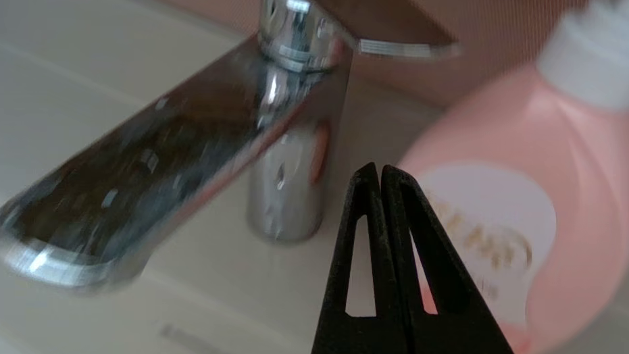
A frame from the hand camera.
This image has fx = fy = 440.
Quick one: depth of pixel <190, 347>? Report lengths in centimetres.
24.4 centimetres
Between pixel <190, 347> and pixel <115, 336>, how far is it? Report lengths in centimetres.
5.1 centimetres
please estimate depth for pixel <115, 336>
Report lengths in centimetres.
26.1 centimetres
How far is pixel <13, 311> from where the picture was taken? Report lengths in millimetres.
284 millimetres
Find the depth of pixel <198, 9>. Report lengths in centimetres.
29.8 centimetres
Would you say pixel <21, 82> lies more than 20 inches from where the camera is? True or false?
false
